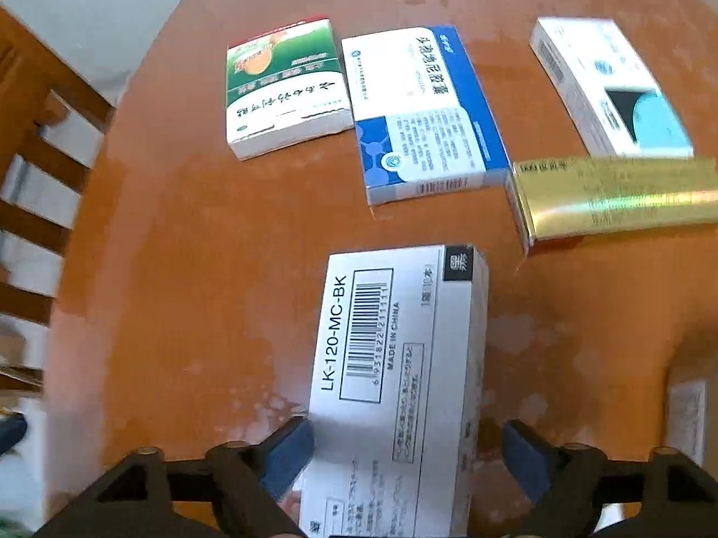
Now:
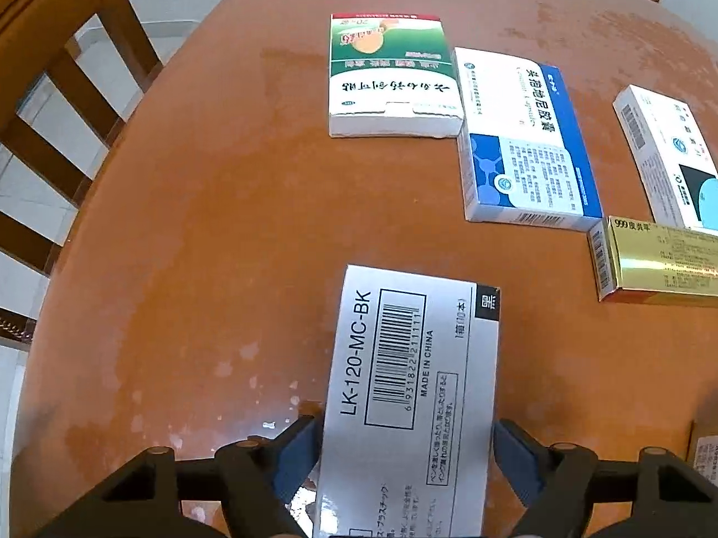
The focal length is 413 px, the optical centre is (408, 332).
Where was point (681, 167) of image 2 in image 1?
[608, 90]
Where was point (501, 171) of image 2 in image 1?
[389, 149]
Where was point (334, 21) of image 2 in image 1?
[230, 52]
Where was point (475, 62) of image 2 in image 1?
[361, 48]
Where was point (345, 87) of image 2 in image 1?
[239, 113]
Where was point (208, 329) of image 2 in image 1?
[166, 356]
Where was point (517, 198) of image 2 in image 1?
[407, 172]
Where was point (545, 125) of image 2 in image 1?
[436, 89]
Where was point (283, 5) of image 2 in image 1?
[193, 45]
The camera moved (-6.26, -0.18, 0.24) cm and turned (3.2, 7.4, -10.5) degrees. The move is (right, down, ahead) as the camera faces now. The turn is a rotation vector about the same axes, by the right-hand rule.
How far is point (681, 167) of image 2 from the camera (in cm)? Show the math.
Same point in image 1: (608, 90)
Lens distortion: too large to triangulate
Estimated depth ≈ 20.3 cm
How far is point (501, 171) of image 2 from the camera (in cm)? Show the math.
Same point in image 1: (389, 149)
Lens distortion: too large to triangulate
Estimated depth ≈ 18.6 cm
